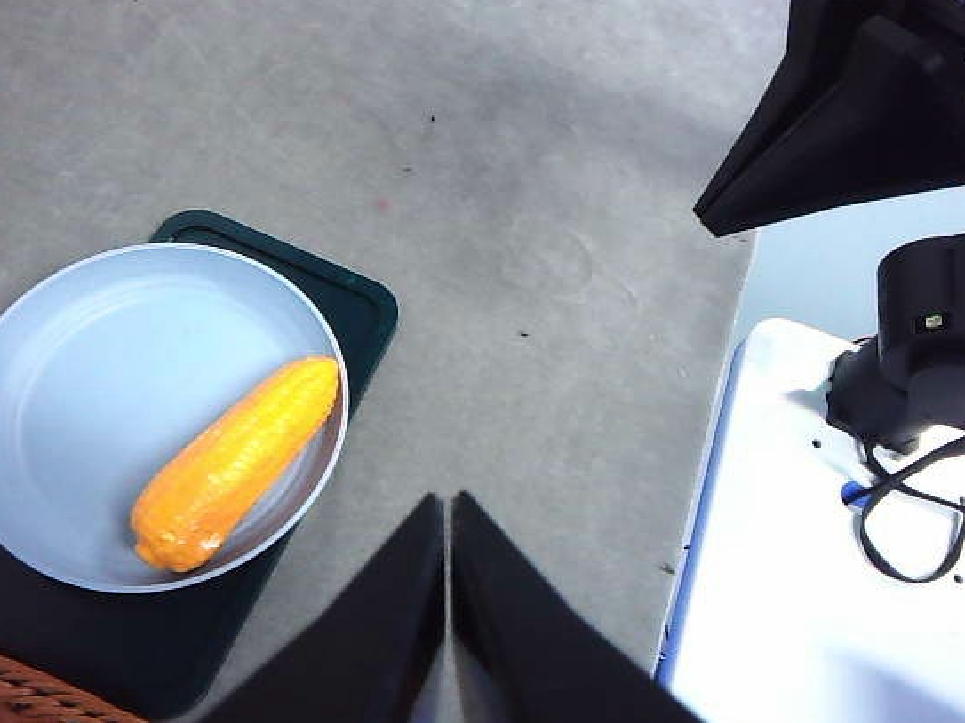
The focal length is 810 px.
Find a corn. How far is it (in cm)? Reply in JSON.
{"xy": [208, 487], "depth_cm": 40.1}
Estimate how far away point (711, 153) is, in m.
0.628
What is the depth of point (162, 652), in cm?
40.3
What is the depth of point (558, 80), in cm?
64.5
